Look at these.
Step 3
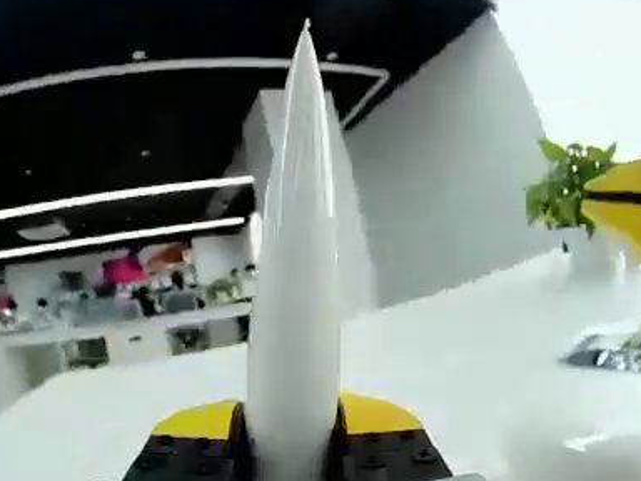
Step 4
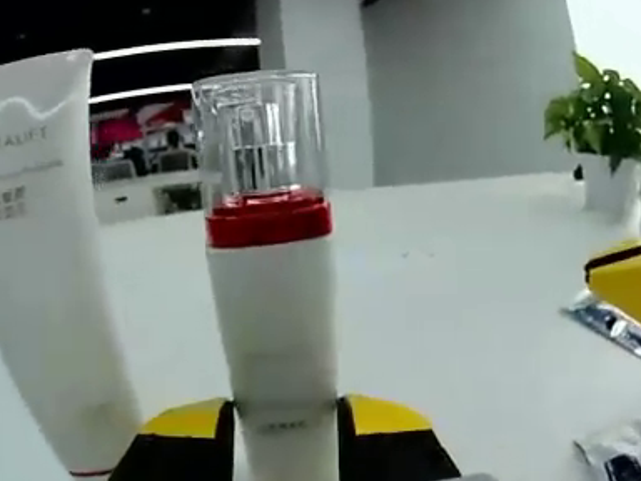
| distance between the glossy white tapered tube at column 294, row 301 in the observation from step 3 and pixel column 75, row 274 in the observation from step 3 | 5.7 m. |
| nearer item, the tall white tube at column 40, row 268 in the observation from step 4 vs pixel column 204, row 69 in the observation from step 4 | The tall white tube at column 40, row 268 in the observation from step 4. |
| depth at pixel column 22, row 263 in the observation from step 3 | 4.1 m. |
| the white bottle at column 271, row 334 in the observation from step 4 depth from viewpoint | 0.1 m. |
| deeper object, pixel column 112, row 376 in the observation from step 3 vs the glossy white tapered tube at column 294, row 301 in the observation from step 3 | Pixel column 112, row 376 in the observation from step 3. |
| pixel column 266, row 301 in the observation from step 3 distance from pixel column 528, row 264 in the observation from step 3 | 1.6 m. |
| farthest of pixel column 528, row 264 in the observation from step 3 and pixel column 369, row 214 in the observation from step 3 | Pixel column 369, row 214 in the observation from step 3. |
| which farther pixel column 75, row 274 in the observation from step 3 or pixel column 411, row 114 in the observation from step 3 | Pixel column 75, row 274 in the observation from step 3. |
